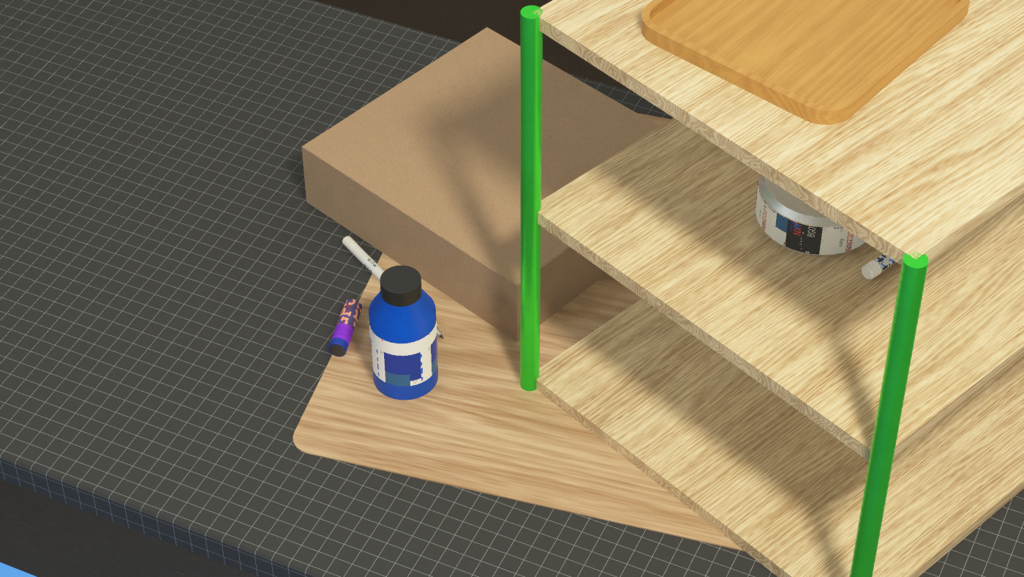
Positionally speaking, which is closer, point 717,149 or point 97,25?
point 717,149

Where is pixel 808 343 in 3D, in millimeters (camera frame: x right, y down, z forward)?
(194, 36, 1424)

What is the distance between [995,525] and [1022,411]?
10.5 centimetres

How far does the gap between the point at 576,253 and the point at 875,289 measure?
0.960 ft

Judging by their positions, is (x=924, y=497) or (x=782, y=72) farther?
(x=924, y=497)

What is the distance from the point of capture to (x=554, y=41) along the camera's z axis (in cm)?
346.3

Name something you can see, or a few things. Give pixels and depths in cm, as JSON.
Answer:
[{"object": "bottle", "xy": [403, 335], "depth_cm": 158.6}, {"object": "battery", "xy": [345, 328], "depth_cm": 166.8}]

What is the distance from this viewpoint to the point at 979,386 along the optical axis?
1.41 meters

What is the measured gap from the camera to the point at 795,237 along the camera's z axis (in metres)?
1.47

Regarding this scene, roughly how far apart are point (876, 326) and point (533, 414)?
0.30 m

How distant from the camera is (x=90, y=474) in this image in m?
1.58

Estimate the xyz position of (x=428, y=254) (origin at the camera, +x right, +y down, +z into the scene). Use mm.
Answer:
(-65, -27, 1700)

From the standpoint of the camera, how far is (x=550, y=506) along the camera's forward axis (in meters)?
1.56

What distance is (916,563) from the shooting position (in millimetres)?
1506

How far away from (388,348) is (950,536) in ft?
1.39

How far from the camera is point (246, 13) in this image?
198.1 centimetres

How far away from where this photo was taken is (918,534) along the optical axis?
1525 millimetres

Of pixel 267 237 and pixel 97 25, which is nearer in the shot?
pixel 267 237
